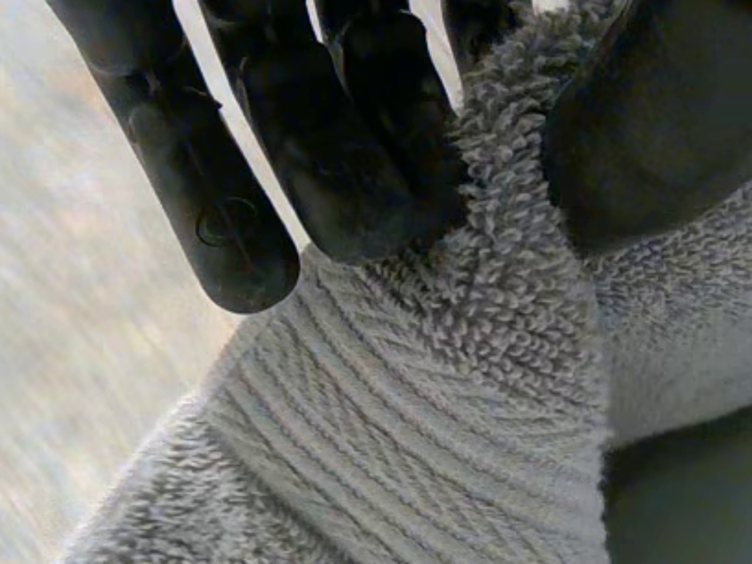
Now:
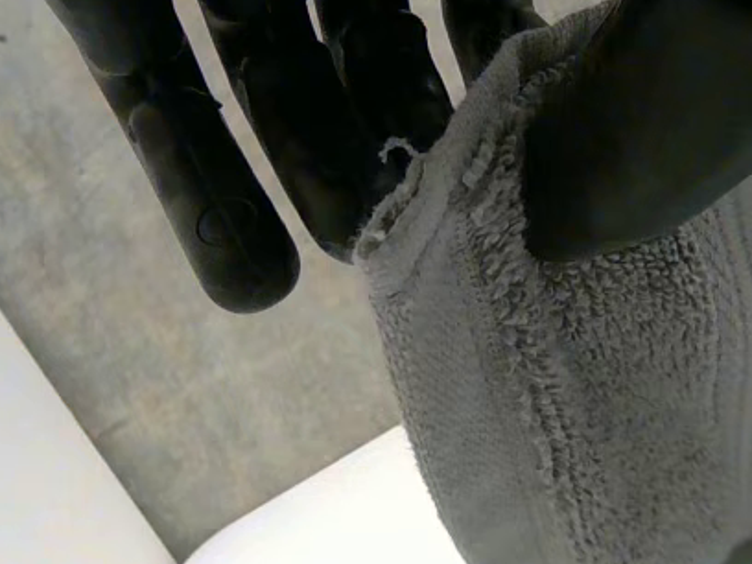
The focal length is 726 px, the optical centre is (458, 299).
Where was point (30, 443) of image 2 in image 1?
out of view
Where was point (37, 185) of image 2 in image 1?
out of view
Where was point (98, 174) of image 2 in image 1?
out of view
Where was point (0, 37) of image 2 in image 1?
out of view
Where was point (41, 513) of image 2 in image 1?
out of view
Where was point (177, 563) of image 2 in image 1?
out of view
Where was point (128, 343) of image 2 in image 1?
out of view
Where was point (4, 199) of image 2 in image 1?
out of view
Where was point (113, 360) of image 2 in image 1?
out of view
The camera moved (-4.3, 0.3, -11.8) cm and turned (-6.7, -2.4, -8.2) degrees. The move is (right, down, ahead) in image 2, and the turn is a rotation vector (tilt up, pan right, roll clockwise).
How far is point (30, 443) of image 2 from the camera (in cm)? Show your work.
In image 1: out of view, so can't triangulate
Depth ~ 55.6 cm
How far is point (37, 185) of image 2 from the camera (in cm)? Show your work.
In image 1: out of view, so can't triangulate
Depth ~ 62.1 cm
